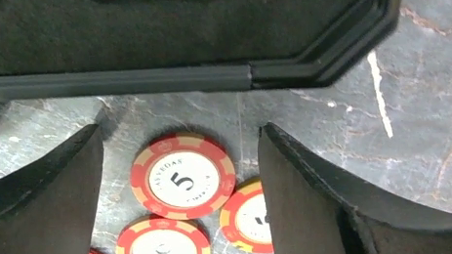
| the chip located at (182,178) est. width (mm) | 39 |
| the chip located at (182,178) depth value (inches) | 6.3 |
